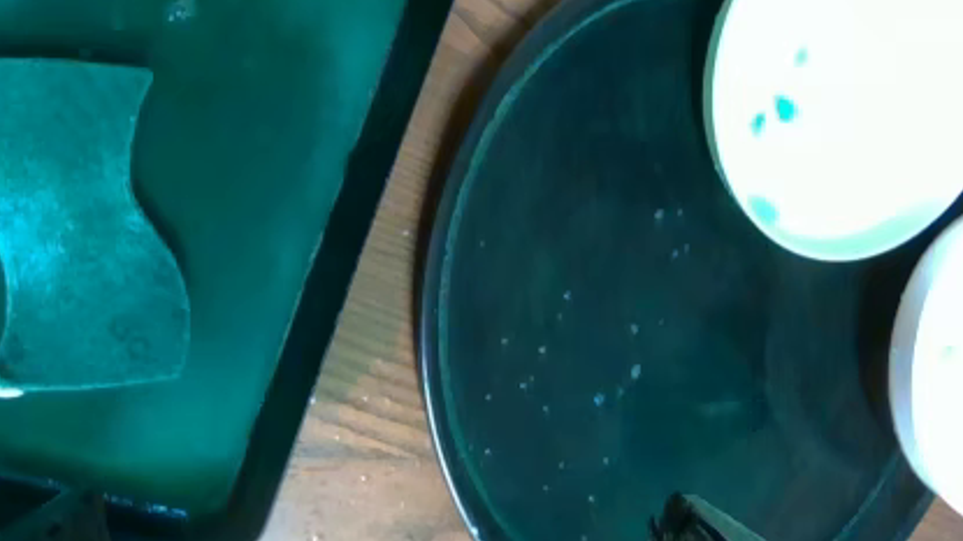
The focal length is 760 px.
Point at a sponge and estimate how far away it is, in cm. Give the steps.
Location: (63, 228)
Edges: (36, 59), (90, 389)
Apparent span = sqrt((90 - 36)^2 + (389 - 59)^2) = 334 px
True span: about 11.5 cm
Distance = focal length * true span / apparent span = 760 * 11.5 / 334 = 26.2 cm
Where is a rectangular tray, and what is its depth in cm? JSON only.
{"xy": [261, 124], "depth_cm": 30.6}
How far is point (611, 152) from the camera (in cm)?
36.1
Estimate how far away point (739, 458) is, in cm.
40.1
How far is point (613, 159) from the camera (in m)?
0.362
